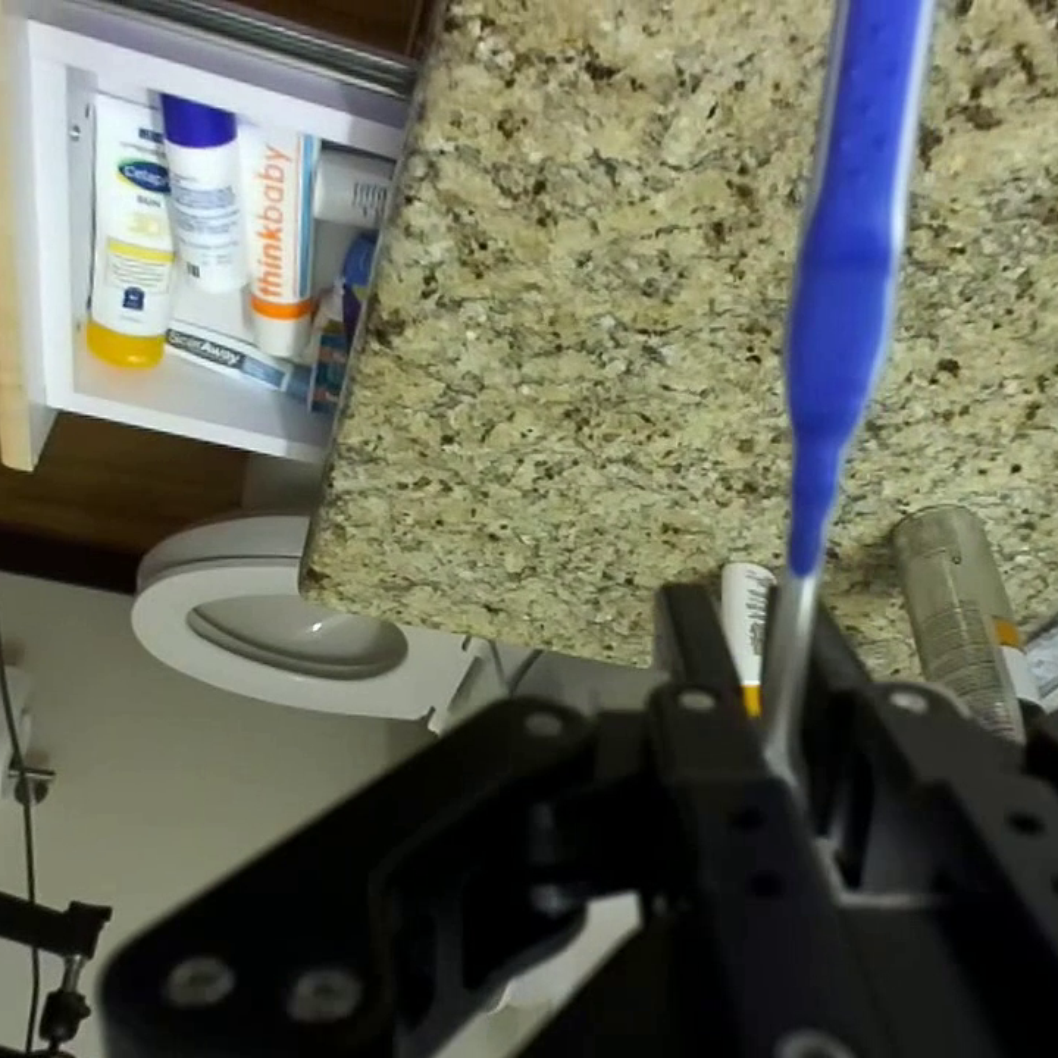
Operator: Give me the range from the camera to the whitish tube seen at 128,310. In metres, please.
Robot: approx. 0.616 metres
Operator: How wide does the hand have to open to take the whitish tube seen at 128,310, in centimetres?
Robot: approx. 4.0 centimetres
